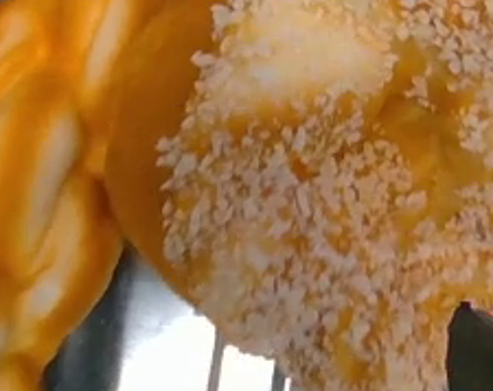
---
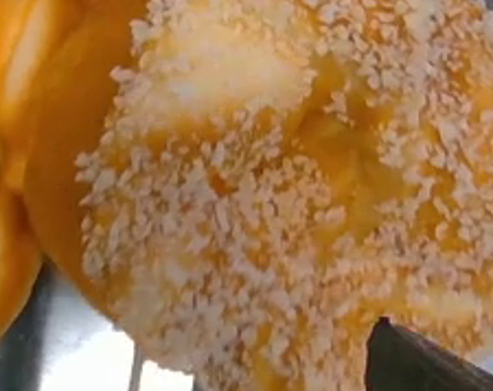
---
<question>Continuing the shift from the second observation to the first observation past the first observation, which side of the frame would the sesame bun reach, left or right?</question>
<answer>right</answer>
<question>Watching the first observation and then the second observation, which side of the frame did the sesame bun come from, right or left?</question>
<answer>right</answer>
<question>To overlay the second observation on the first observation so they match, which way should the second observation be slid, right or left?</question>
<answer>right</answer>
